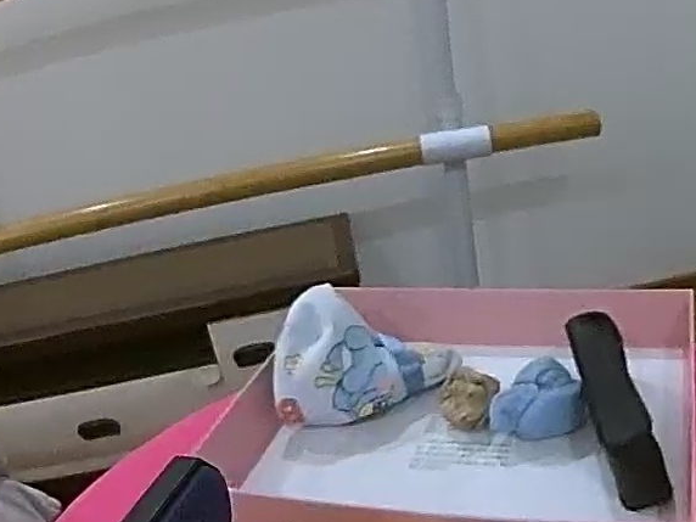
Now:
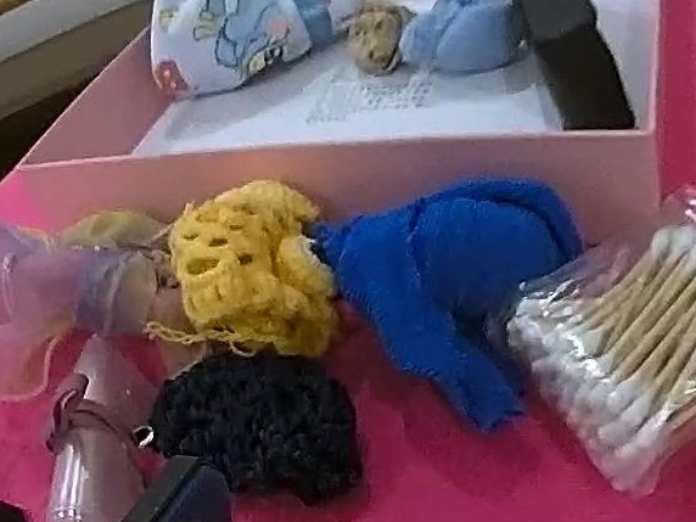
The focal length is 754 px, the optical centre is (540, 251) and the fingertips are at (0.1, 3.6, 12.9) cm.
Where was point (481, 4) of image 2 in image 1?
[555, 389]
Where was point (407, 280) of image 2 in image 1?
out of view
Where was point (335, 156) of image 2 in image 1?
out of view
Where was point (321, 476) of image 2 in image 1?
out of view
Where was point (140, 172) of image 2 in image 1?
[300, 510]
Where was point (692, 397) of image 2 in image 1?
out of view
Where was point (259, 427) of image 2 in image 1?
out of view
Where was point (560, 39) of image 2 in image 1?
[625, 443]
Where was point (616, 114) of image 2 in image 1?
[660, 492]
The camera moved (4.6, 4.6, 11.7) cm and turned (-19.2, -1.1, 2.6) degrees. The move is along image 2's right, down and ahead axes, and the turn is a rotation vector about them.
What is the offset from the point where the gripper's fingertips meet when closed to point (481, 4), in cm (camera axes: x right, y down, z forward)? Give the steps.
In image 1: (555, 389)
Lens distortion: too large to triangulate
Depth by eye ≈ 33.8 cm
Right of the camera ≈ -2.8 cm
Down from the camera ≈ -11.5 cm
Offset = (right, down, depth) - fingertips = (-2.8, -11.5, 33.8) - (0.1, 3.6, 12.9) = (-2.9, -15.1, 20.9) cm
Is that point where the fingertips would close? no
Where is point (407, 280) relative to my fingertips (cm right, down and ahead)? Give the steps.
In image 1: out of view, so can't triangulate
Depth by eye ≈ 21.4 cm
Right of the camera = (x - centre x) · depth / focal length = (407 - 540) · 21.4 / 754 = -3.8 cm
Down from the camera = (y - centre y) · depth / focal length = (280 - 251) · 21.4 / 754 = 0.8 cm
Offset = (right, down, depth) - fingertips = (-3.8, 0.8, 21.4) - (0.1, 3.6, 12.9) = (-3.9, -2.8, 8.5) cm
Is that point where the fingertips would close? no
